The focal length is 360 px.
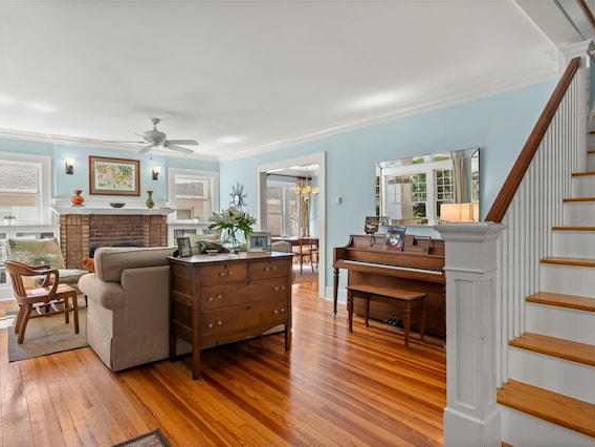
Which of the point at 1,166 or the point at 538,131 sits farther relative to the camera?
the point at 1,166

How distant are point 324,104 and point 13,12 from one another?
120 inches

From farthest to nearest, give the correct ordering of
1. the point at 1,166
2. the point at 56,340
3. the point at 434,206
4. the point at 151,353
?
the point at 1,166 → the point at 434,206 → the point at 56,340 → the point at 151,353

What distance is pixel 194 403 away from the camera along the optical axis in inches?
93.0

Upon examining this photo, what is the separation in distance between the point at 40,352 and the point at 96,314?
2.36 ft

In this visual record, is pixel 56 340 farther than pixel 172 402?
Yes

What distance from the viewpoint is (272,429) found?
2.07 metres

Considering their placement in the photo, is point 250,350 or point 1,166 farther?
point 1,166

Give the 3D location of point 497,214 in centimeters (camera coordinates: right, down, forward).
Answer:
(89, -4, 162)

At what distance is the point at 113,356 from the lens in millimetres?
2792

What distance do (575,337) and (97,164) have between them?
6997 millimetres

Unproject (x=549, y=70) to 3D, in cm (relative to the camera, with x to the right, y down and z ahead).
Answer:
(235, -142, 343)

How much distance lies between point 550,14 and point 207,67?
8.76 ft

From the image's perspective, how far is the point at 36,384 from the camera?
2.62 m

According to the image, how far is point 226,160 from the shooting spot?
7.93 meters

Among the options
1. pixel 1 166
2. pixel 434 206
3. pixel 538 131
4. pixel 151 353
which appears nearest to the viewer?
pixel 538 131

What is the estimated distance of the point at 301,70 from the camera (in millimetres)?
3440

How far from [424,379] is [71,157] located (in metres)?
6.38

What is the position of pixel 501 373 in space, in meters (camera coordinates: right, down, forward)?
(0.97, 0.71, 1.74)

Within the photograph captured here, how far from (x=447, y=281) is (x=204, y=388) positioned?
1883 millimetres

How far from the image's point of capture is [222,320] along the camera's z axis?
2.91 metres

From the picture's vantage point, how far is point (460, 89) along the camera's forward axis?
12.9 feet

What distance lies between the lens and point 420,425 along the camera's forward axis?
2120 mm
